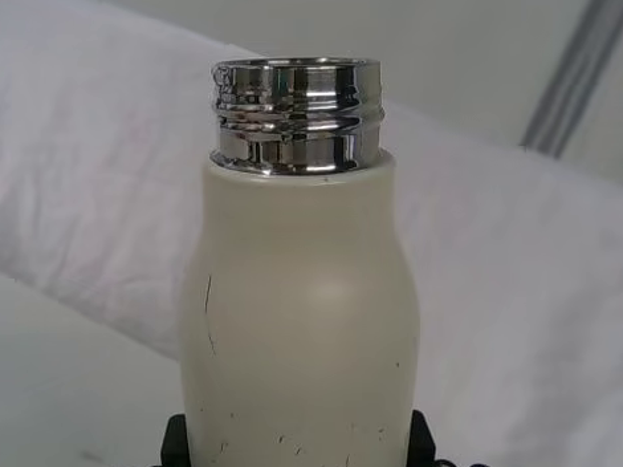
<question>What depth does the camera see pixel column 524, row 138 at? Round it.</question>
<answer>28 inches.</answer>
<question>Pixel column 358, row 445 and pixel column 123, row 216: which of them is farther from the lens?</question>
<answer>Pixel column 123, row 216.</answer>
<question>Of the two, pixel column 150, row 332 and pixel column 427, row 161, which one is farther back?</question>
<answer>Pixel column 150, row 332.</answer>
